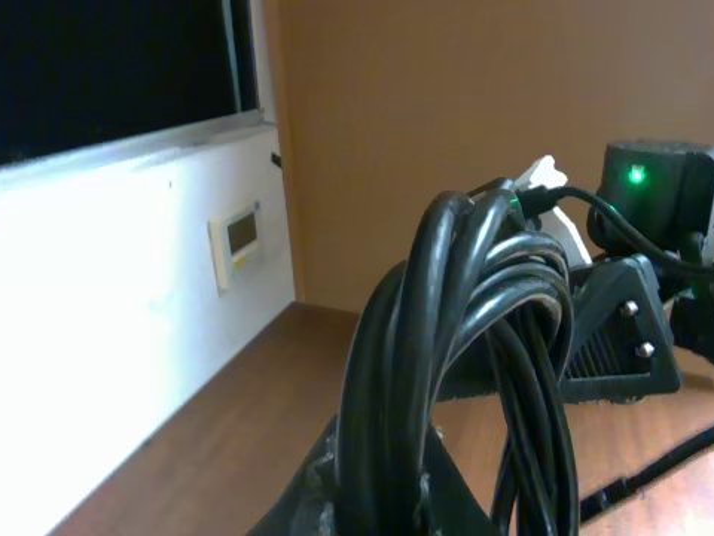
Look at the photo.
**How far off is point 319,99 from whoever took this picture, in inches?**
34.1 inches

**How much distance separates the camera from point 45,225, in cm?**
53.1 centimeters

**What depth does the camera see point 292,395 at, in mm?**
791 millimeters

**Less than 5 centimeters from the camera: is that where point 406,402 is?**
no

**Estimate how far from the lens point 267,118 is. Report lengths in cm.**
92.1 centimeters

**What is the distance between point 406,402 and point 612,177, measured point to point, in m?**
0.287 meters

